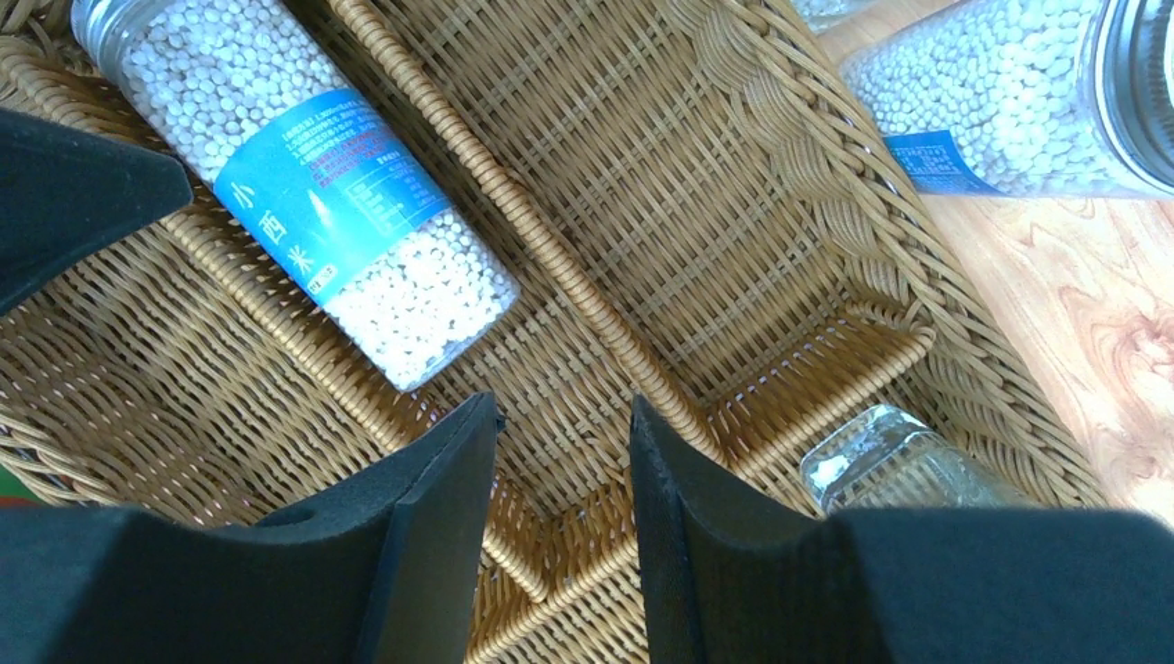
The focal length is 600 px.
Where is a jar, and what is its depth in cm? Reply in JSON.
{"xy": [218, 65], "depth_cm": 17.6}
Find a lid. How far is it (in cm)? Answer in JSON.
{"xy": [1135, 40], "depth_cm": 10.9}
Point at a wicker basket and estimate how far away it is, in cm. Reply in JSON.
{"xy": [666, 169], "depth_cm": 24.1}
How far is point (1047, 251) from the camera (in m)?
0.258
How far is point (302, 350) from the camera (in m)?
0.199
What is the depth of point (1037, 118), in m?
0.133
